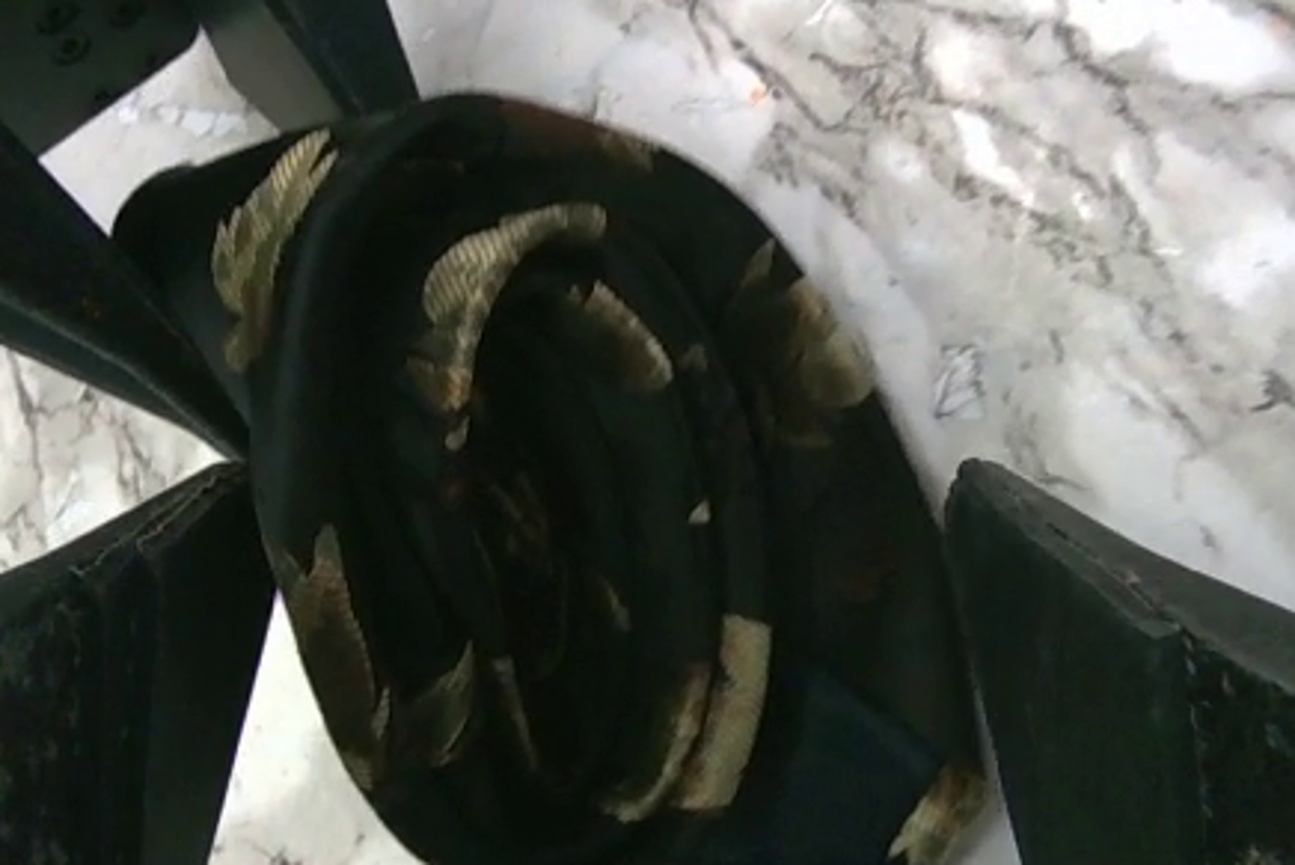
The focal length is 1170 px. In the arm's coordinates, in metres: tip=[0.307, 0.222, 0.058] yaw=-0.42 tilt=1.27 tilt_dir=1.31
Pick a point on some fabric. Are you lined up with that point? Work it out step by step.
Fabric: at (598, 527)
Spot straight below the gripper: (605, 493)
Gap right in the picture ≈ 0.001 m
Gap up in the picture ≈ -0.005 m
Picture right, in the arm's axes = (cos(yaw), sin(yaw)) = (cos(-0.42), sin(-0.42)) = (0.913, -0.408)
Picture up, in the arm's axes = (-sin(yaw), cos(yaw)) = (0.408, 0.913)
Move = gap right × picture right + gap up × picture up = 0.001 × (0.913, -0.408) + (-0.005) × (0.408, 0.913) = (-0.001, -0.005) m
New position = tip + move = (0.307, 0.222) + (-0.001, -0.005) = (0.306, 0.217) m
Length of the move = √((-0.001)² + (-0.005)²) = 0.005 m
Lined up (within 0.02 m)? 0.005 < 0.02, so yes
